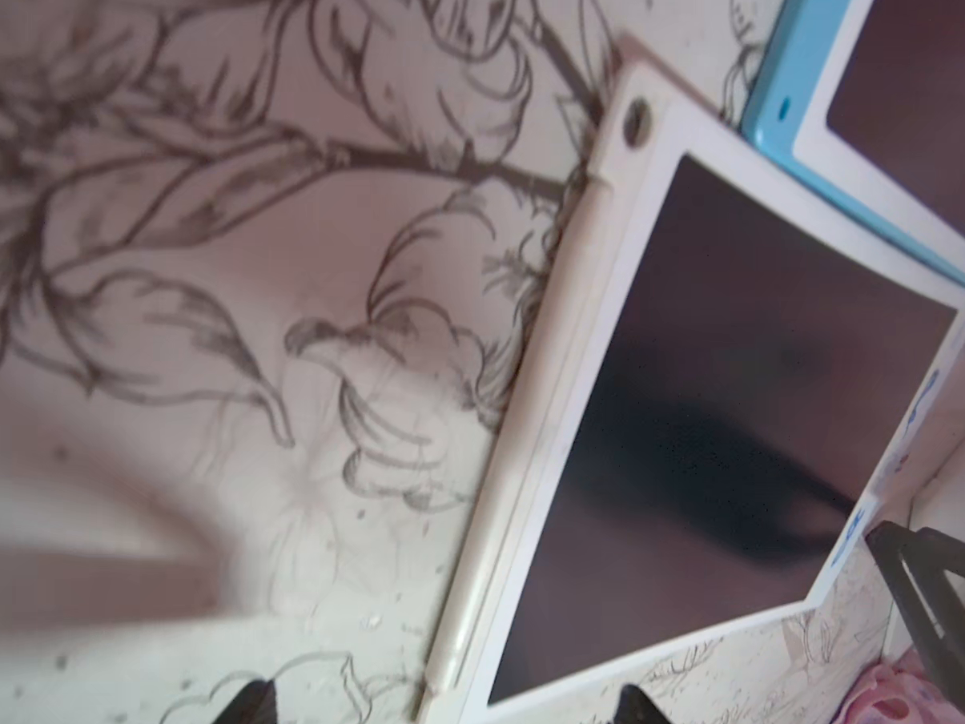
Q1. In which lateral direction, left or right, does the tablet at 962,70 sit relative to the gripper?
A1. For the tablet at 962,70, it's right.

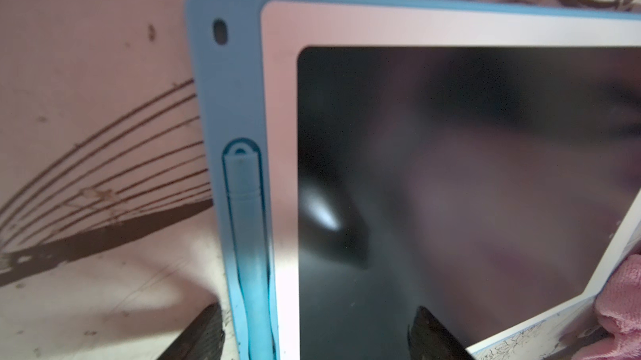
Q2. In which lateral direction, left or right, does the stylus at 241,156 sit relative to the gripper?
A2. For the stylus at 241,156, it's left.

